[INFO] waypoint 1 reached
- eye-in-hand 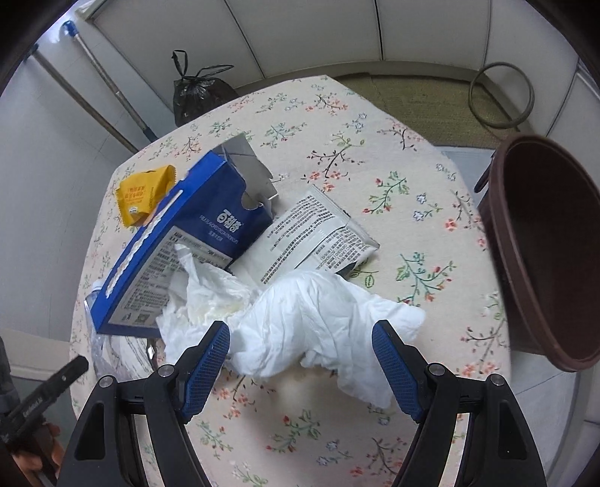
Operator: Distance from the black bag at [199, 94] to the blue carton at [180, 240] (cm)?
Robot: 61.1 cm
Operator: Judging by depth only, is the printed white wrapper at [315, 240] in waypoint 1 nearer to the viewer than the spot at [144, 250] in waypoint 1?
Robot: no
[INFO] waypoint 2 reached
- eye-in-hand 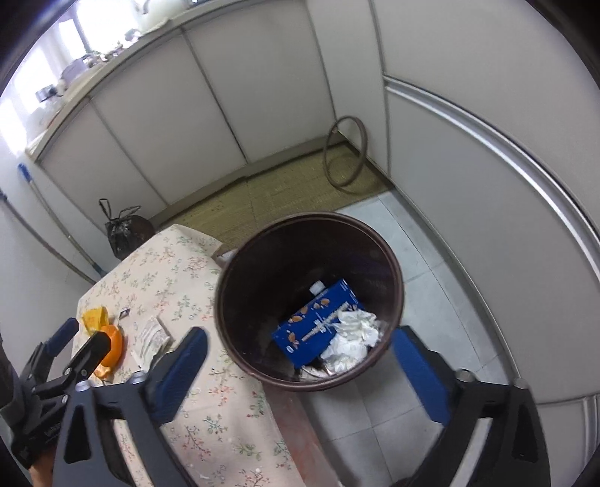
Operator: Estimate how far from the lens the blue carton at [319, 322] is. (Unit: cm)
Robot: 43.2 cm
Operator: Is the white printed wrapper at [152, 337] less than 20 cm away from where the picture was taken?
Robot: no
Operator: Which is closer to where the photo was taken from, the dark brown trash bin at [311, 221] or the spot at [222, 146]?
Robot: the dark brown trash bin at [311, 221]
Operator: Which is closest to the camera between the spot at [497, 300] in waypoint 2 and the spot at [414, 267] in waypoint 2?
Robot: the spot at [497, 300] in waypoint 2
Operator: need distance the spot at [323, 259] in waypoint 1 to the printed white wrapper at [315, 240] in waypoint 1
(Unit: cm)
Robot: 1.5 cm
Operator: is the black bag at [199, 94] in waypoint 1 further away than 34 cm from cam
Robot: yes
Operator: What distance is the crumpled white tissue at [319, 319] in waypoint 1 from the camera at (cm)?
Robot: 11.8 cm
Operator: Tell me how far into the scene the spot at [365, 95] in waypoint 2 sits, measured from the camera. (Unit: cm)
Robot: 49.9 cm
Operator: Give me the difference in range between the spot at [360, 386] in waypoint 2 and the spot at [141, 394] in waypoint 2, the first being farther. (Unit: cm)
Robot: 39.0 cm
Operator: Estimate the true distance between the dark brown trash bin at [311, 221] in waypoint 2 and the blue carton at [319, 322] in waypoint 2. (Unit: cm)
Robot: 19.4 cm
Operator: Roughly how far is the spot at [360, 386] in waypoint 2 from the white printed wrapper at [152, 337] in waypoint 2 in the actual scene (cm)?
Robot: 42.7 cm
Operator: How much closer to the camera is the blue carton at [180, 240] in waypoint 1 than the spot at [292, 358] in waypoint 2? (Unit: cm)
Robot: 28.0 cm
